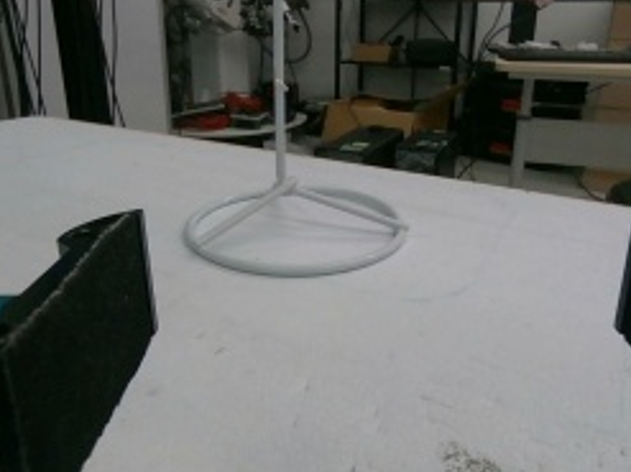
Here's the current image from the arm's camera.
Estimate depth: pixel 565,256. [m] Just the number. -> 0.32
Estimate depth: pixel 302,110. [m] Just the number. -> 3.24
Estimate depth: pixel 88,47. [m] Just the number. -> 1.08
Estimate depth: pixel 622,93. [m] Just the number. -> 2.27
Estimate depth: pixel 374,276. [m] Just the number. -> 0.29
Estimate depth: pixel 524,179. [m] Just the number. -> 2.61
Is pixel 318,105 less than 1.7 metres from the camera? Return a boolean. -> False
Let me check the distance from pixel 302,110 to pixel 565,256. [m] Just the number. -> 3.03
